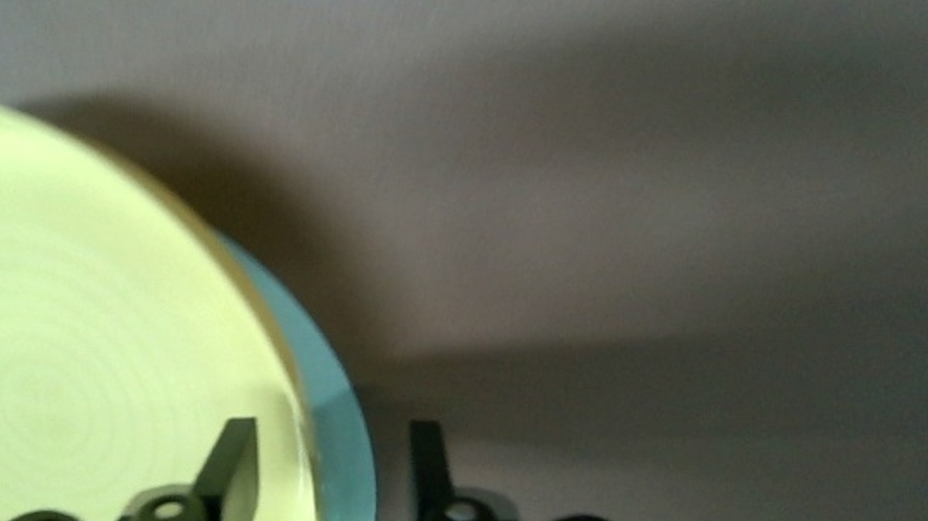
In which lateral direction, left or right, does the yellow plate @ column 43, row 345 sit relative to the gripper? Left.
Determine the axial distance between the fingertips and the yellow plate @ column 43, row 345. 3.1 cm.
